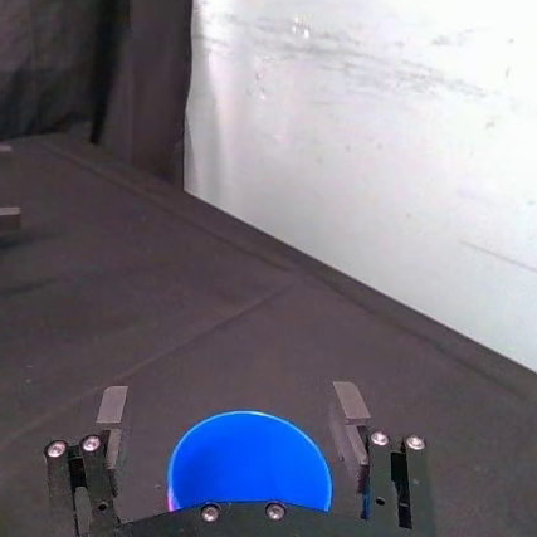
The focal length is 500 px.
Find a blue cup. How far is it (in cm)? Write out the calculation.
Position in the image: (239, 455)
Endpoints: (170, 460), (326, 461)
Size in pixels = sqrt((326 - 170)^2 + (461 - 460)^2) = 156 px
Physical size ≈ 6.8 cm
Depth = focal length * physical size / size in pixels = 500 * 6.8 / 156 = 21.8 cm
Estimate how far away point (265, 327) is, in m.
0.418
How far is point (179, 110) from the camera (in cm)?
92.0
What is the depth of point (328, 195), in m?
0.809
